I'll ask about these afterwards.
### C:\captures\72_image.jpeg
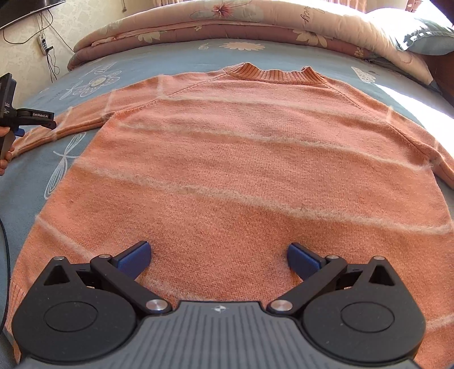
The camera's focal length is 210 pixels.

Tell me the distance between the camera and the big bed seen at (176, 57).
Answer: 53.1 centimeters
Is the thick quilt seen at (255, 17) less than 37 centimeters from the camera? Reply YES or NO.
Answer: NO
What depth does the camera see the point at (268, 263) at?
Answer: 14.1 centimeters
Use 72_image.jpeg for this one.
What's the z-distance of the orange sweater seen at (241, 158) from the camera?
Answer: 21.1 centimeters
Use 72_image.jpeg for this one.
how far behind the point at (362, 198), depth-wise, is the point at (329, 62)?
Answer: 29.9 centimeters
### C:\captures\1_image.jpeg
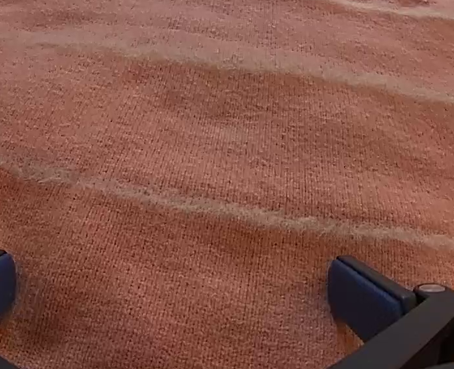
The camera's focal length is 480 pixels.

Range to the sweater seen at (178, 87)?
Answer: 22.0 centimeters
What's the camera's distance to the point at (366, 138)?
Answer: 20.5 centimeters
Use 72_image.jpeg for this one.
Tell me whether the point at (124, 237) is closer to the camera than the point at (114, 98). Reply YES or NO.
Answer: YES
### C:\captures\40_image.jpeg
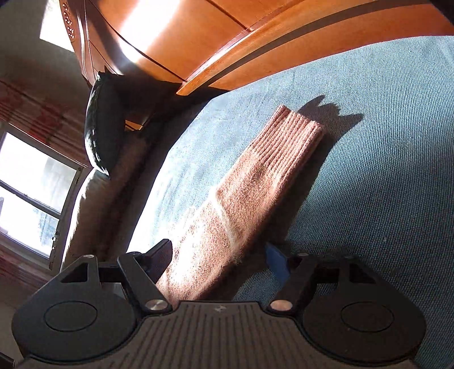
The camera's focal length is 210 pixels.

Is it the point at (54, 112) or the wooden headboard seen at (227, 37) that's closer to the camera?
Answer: the wooden headboard seen at (227, 37)
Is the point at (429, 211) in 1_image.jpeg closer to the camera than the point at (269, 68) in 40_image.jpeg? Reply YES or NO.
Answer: YES
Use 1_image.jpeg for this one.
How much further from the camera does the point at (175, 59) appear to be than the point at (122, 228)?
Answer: 7.1 centimeters
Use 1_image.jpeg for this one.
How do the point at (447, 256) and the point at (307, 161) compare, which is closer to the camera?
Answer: the point at (447, 256)
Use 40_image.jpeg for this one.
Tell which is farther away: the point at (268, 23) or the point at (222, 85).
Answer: the point at (222, 85)
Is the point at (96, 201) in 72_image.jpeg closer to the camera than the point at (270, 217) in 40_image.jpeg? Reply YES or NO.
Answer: NO
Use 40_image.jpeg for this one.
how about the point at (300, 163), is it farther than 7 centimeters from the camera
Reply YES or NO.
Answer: YES
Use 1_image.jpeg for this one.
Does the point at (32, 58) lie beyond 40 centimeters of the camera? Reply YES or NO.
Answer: NO
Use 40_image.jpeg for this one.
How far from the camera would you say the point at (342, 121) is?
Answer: 13.4 centimeters
